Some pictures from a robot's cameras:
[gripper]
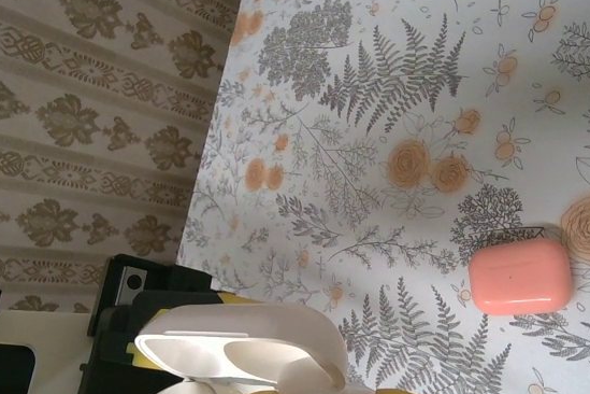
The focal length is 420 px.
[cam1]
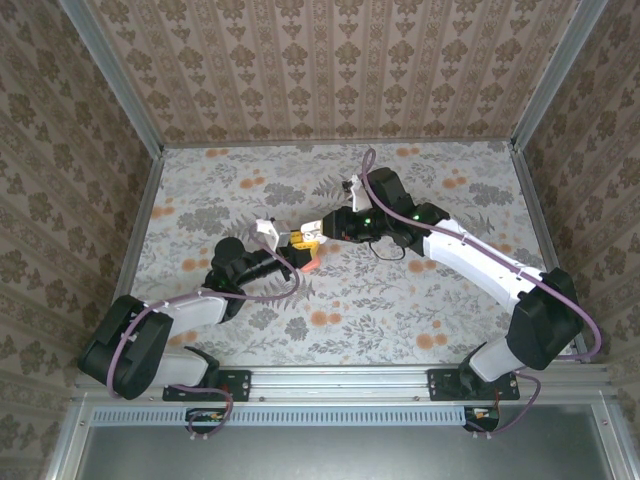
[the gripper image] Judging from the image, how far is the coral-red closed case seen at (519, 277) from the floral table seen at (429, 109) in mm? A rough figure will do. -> 156 mm
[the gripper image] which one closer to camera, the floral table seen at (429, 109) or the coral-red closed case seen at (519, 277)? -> the coral-red closed case
